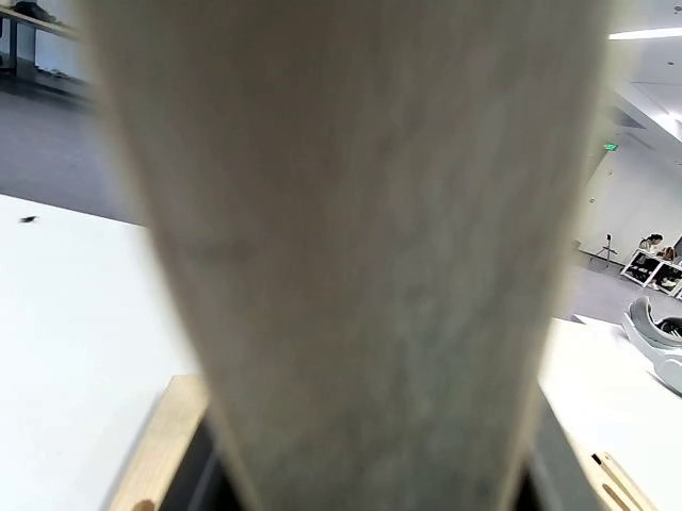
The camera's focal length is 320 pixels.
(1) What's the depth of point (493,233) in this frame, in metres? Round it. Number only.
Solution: 0.04
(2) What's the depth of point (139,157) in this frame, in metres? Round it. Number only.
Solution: 0.04
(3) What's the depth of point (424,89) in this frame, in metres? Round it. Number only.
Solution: 0.03
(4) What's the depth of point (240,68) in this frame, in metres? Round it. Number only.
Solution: 0.03
